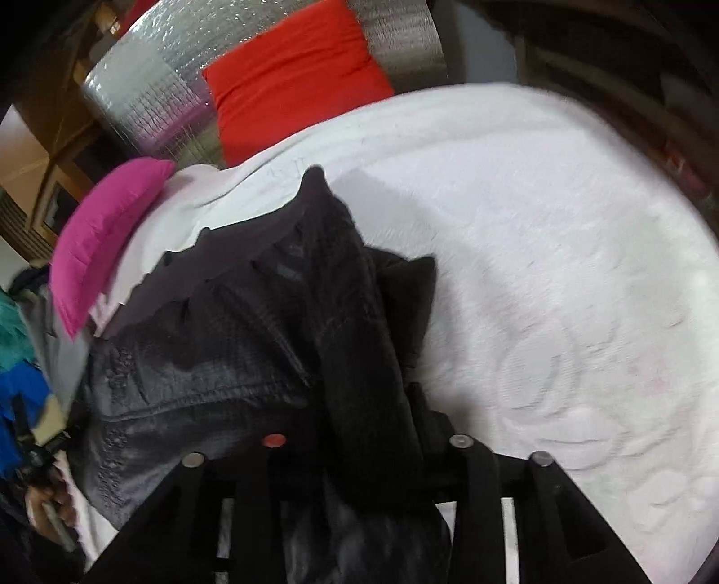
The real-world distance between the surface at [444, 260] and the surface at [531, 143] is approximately 17.7 cm.
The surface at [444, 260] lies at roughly 17.1 cm from the camera.
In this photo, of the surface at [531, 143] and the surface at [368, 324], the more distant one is the surface at [531, 143].
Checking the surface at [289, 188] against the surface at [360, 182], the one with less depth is the surface at [360, 182].
